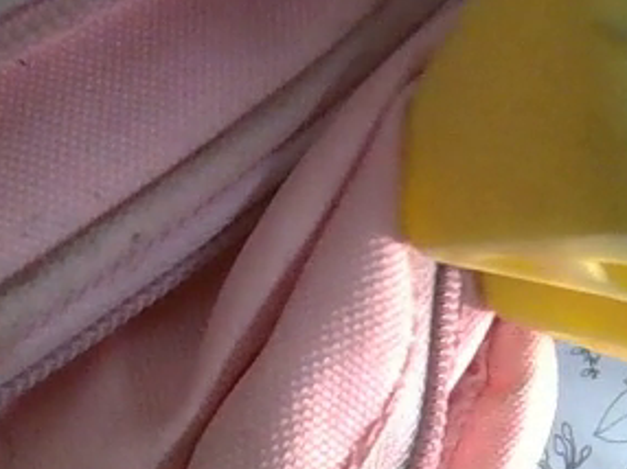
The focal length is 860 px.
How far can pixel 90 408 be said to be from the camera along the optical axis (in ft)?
0.314

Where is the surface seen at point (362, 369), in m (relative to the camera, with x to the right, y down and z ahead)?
(0.005, 0.014, 0.090)

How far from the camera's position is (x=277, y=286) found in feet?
0.303

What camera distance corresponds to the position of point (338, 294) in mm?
90

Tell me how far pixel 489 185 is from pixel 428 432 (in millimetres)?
42

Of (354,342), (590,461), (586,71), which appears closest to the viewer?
(586,71)

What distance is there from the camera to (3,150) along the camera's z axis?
90 millimetres

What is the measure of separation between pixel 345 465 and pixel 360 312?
16 millimetres

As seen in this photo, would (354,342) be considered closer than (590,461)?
Yes

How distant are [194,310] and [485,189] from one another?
4.4 centimetres

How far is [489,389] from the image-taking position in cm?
11.4

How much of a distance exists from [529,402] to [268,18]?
0.196ft

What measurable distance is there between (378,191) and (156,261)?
2.6cm

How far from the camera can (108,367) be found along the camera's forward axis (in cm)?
9.8

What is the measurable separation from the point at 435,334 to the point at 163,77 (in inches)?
1.66

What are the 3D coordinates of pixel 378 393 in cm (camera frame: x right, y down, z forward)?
(0.7, 1.7, 9.1)

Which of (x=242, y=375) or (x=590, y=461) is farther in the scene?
(x=590, y=461)

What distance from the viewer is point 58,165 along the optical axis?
92mm

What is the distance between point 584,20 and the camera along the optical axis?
0.057m

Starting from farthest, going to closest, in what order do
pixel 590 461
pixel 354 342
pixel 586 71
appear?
pixel 590 461
pixel 354 342
pixel 586 71

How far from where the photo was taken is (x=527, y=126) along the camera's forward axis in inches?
2.46

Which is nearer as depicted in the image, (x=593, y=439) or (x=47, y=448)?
(x=47, y=448)

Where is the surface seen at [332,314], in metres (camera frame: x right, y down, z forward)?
(0.002, 0.008, 0.089)
